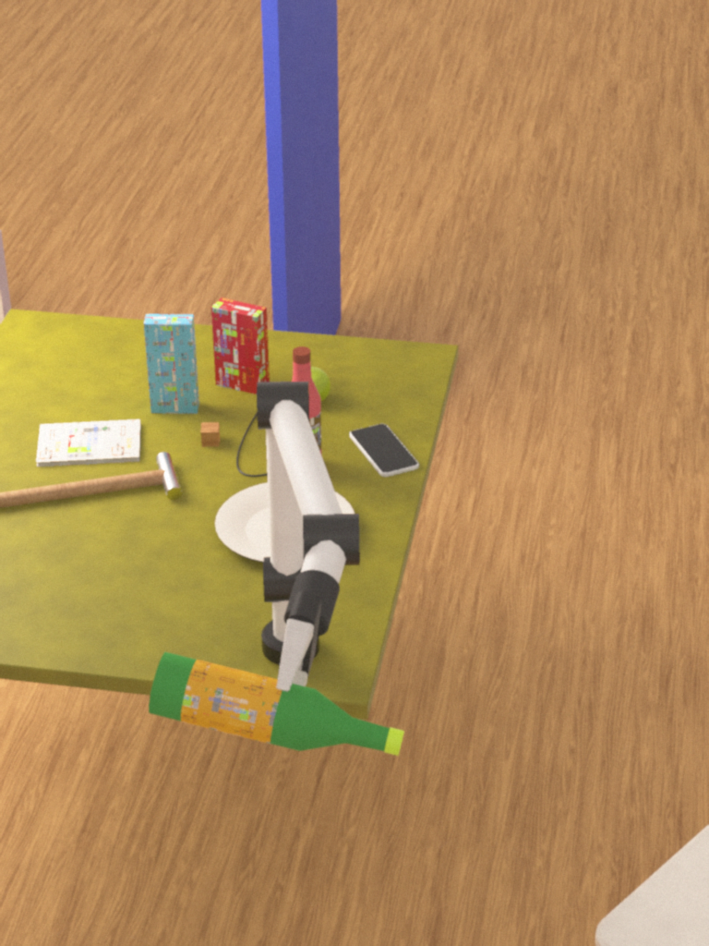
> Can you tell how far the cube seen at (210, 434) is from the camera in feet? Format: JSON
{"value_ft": 10.6}
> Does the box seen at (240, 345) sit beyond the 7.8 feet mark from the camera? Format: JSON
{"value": true}
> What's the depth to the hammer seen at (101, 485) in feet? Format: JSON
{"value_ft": 10.2}
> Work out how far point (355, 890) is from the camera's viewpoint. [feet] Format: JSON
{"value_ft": 10.9}
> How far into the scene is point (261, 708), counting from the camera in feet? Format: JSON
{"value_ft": 7.1}
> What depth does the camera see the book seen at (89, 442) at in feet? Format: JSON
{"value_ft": 10.6}
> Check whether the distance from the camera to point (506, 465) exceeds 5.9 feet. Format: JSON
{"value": true}
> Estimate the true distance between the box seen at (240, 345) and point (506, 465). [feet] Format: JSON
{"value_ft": 4.1}
